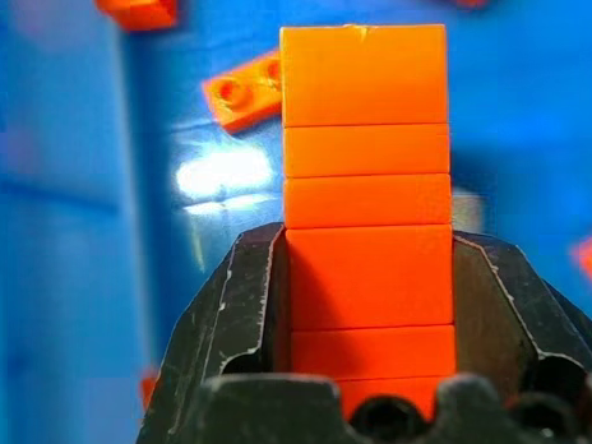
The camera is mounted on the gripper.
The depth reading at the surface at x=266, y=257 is 0.086 meters.
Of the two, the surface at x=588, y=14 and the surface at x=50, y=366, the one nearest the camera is the surface at x=50, y=366.
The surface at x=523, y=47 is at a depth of 0.147 meters.
